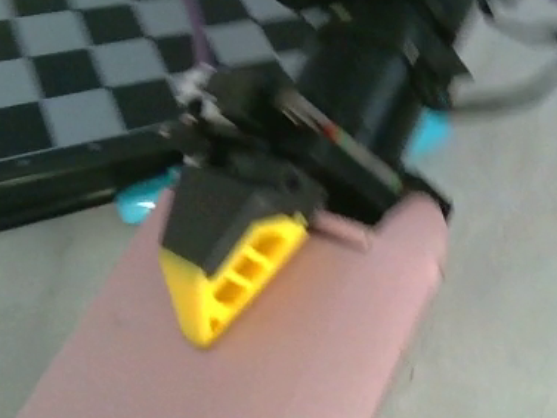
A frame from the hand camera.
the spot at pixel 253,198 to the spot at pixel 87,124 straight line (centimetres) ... 21.3
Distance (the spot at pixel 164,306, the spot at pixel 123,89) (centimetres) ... 20.9
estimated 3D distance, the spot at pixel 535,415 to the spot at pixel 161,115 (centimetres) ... 29.7
